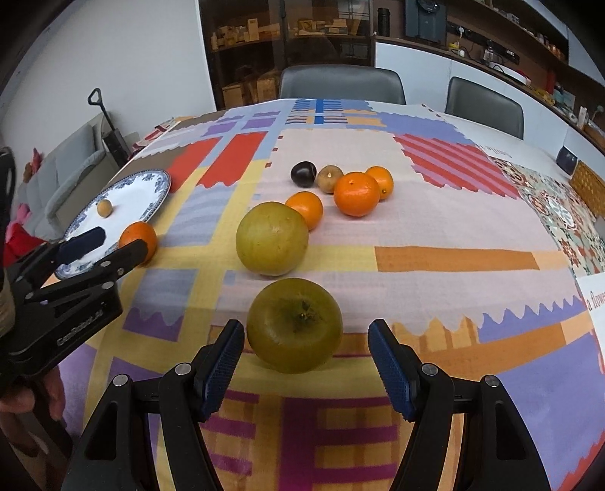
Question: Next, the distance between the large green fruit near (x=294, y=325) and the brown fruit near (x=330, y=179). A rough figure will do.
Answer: The real-world distance between the large green fruit near (x=294, y=325) and the brown fruit near (x=330, y=179) is approximately 15 centimeters.

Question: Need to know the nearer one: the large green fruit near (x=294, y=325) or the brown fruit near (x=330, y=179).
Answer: Out of the large green fruit near (x=294, y=325) and the brown fruit near (x=330, y=179), closest to the camera is the large green fruit.

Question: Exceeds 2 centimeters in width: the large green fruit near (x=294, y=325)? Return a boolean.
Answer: True

